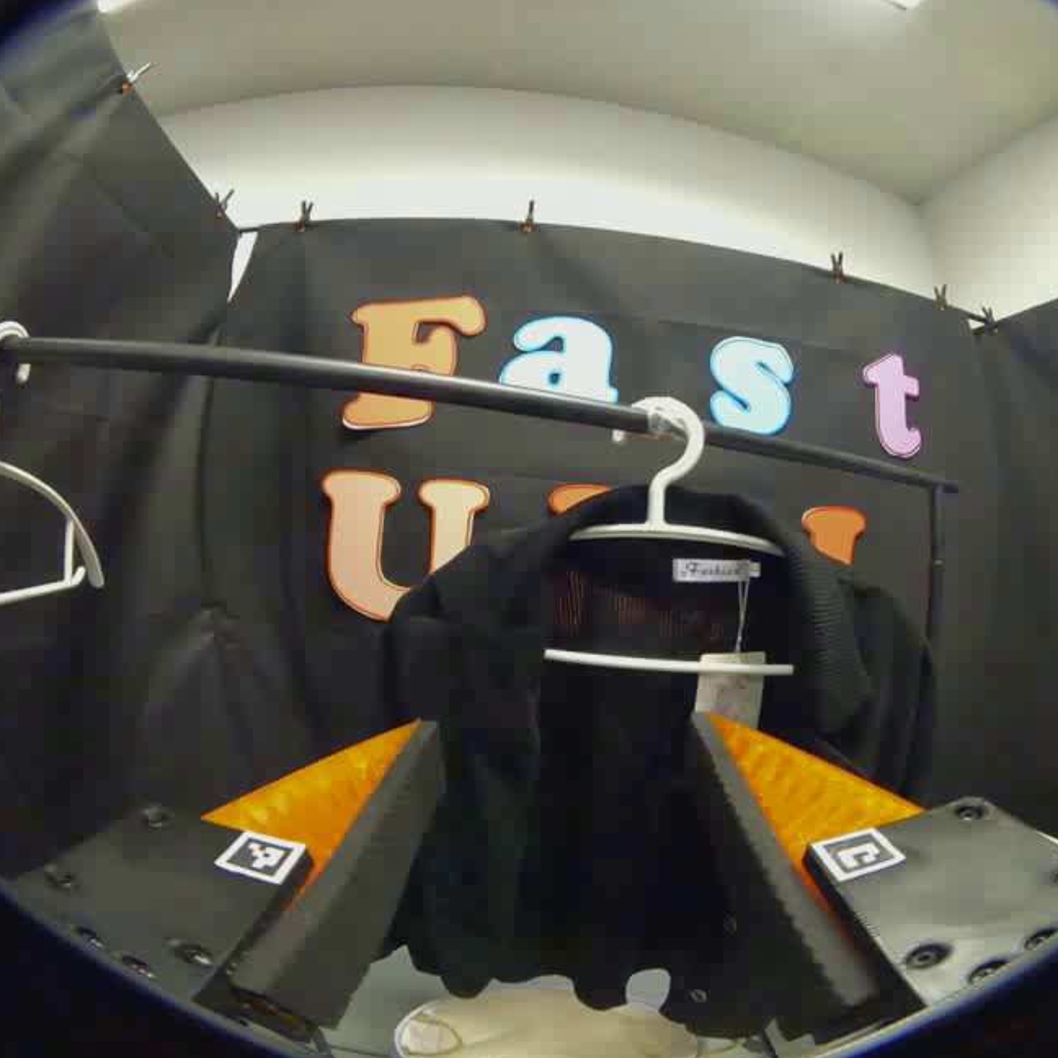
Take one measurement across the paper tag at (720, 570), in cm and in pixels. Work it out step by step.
Real span ≈ 5.5 cm
Endpoints: (673, 570), (760, 570)
Span in pixels = 760 - 673 = 87 px
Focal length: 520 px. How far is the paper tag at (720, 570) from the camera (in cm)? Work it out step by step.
Depth = focal length * real span / span in pixels = 520 * 5.5 / 87 = 32.9 cm
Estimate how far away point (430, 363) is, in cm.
98.2
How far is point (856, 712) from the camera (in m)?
0.226
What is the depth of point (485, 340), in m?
1.005
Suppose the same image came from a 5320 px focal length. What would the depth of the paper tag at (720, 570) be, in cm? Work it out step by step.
Depth = focal length * real span / span in pixels = 5320 * 5.5 / 87 = 336.3 cm
